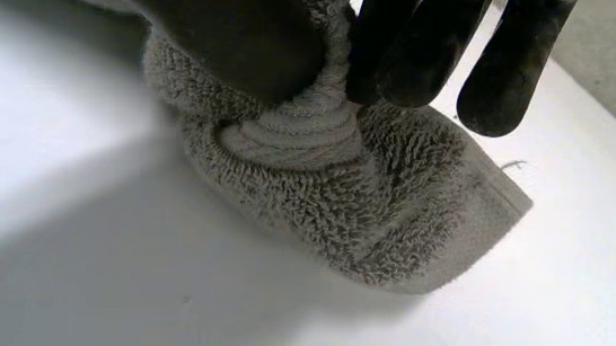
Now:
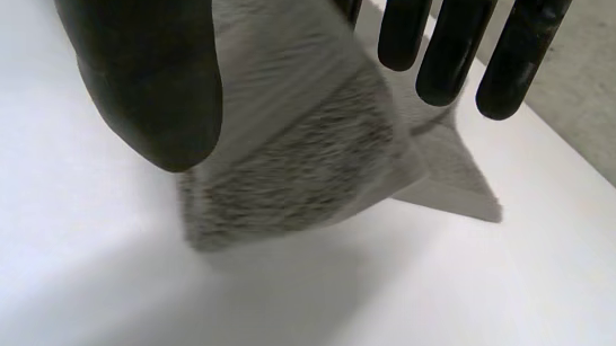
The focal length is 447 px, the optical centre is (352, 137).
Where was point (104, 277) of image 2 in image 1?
[136, 158]
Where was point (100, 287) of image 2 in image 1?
[135, 167]
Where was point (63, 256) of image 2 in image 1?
[89, 136]
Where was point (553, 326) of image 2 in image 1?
[554, 208]
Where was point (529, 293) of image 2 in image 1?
[531, 180]
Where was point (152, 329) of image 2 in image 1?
[196, 207]
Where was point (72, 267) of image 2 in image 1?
[101, 147]
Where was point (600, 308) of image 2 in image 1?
[590, 194]
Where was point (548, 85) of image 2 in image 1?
out of view
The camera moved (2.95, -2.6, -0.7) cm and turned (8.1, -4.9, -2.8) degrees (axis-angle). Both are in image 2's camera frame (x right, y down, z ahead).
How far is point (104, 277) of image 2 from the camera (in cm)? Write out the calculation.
In image 1: (136, 158)
Lens distortion: small
Corrected for the turn = (136, 158) rotated by (-8.1, 4.9, 2.8) degrees = (176, 211)
Disparity in x = 176 - 104 = 72 px
Pixels from centre = 176 - 352 = -176 px
Depth = (focal length * move right - pixels from centre * move ahead) / disparity = (447 * 2.95 - (-176) * (-0.7)) / 72 = (1318.65 - 123.2) / 72 = 1195.45 / 72 = 16.6 cm
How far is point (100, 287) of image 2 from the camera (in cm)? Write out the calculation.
In image 1: (135, 167)
Lens distortion: small
Corrected for the turn = (135, 167) rotated by (-8.1, 4.9, 2.8) degrees = (174, 220)
Disparity in x = 174 - 100 = 74 px
Pixels from centre = 174 - 352 = -178 px
Depth = (focal length * move right - pixels from centre * move ahead) / disparity = (447 * 2.95 - (-178) * (-0.7)) / 74 = (1318.65 - 124.6) / 74 = 1194.05 / 74 = 16.1 cm
